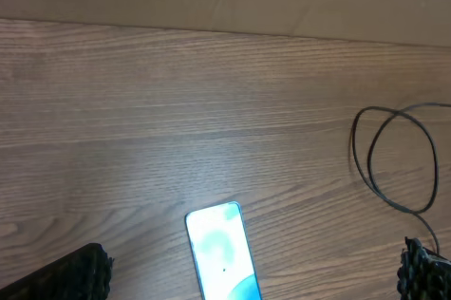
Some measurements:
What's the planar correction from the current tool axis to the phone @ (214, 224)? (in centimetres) 5.9 cm to the left, then 19.8 cm down.
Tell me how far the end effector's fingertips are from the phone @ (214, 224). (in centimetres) 32.9 cm.
